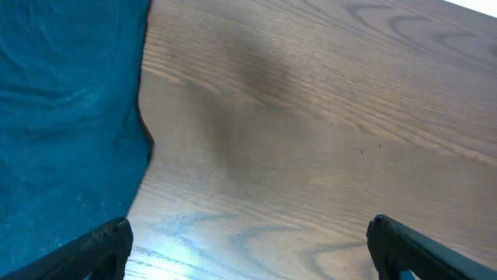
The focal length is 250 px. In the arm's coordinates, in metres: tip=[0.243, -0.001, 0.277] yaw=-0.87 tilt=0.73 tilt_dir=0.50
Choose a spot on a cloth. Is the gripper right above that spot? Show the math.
Cloth: at (74, 145)
Where the gripper would land: (213, 211)
Error right in the image ≈ -0.198 m
Error up in the image ≈ 0.087 m
Image right, in the arm's axes = (cos(yaw), sin(yaw)) = (cos(-0.87), sin(-0.87)) = (0.645, -0.764)
Image up, in the arm's axes = (-sin(yaw), cos(yaw)) = (0.764, 0.645)
Move = error right × image right + error up × image up = -0.198 × (0.645, -0.764) + 0.087 × (0.764, 0.645) = (-0.061, 0.207) m
Target = tip + move = (0.243, -0.001) + (-0.061, 0.207) = (0.182, 0.206) m
Length of the move = √((-0.061)² + 0.207²) = 0.216 m
Lined up (within 0.02 m)? 0.216 ≥ 0.02, so no
